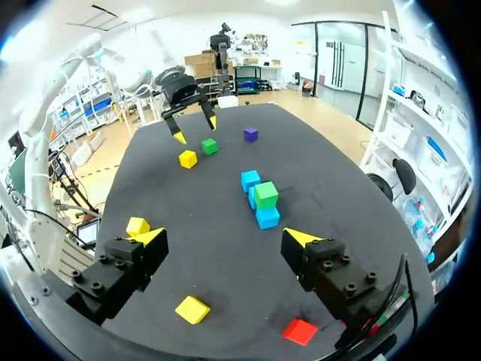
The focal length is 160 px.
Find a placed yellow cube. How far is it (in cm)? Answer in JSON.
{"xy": [137, 226], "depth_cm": 22.6}
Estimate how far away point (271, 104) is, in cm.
71.2
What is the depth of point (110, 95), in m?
2.688
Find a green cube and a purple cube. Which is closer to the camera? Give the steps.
Green cube: at (266, 195), depth ≈ 22.8 cm
Purple cube: at (251, 133), depth ≈ 43.7 cm
Compare the depths: 22.8 < 43.7
Answer: green cube
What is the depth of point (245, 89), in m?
3.497
